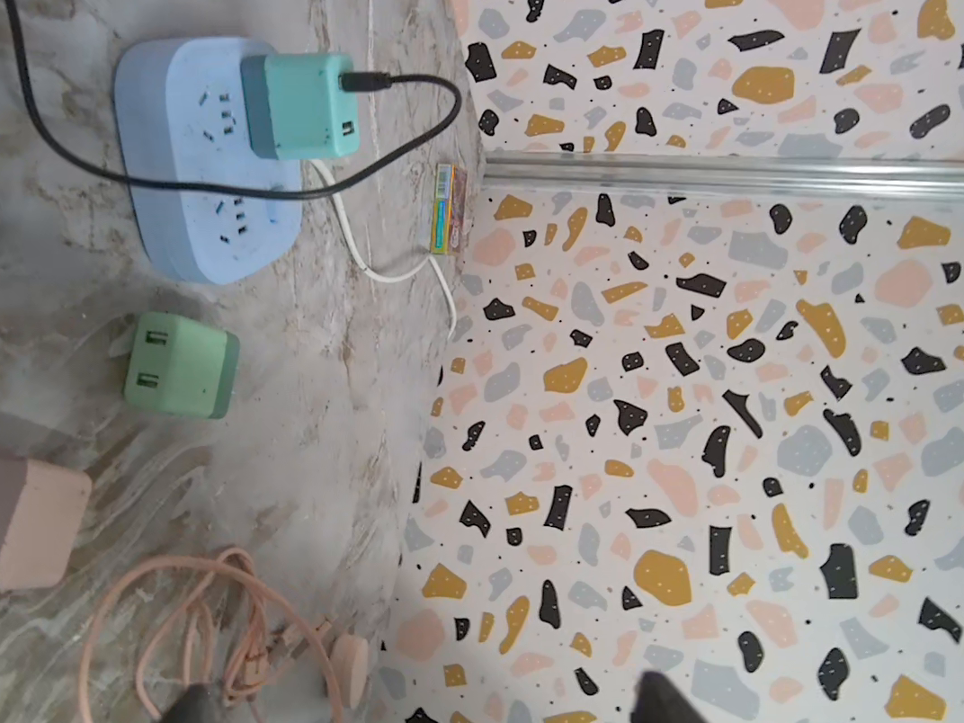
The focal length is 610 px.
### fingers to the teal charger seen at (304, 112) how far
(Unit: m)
0.237 m

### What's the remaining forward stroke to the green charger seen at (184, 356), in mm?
180 mm

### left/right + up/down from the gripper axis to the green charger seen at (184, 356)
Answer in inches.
4.0 in left, then 1.1 in down

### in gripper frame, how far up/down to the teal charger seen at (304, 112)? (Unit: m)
0.062 m up

